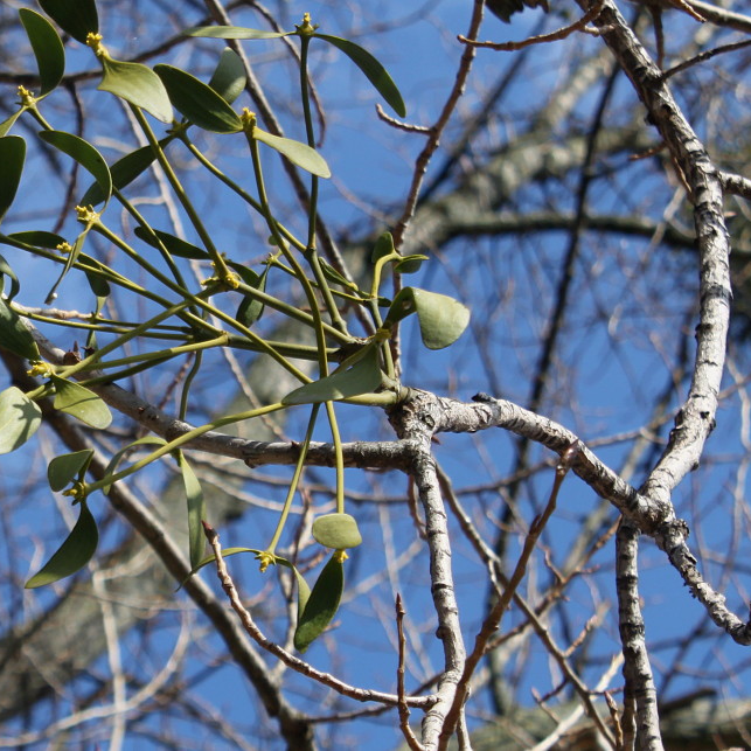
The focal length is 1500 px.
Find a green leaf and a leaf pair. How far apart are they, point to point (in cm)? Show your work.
Green leaf: at (194, 512), depth ≈ 55.4 cm
Leaf pair: at (338, 42), depth ≈ 58.6 cm
Offset across the image ≈ 18.8 cm
Depth offset = 58.6 - 55.4 = 3.2 cm
Total distance = √(offset across the image² + depth offset²) = √(18.8² + 3.2²) = 19.1 cm
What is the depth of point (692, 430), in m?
0.650
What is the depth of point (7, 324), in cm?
55.5
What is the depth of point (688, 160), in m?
0.736
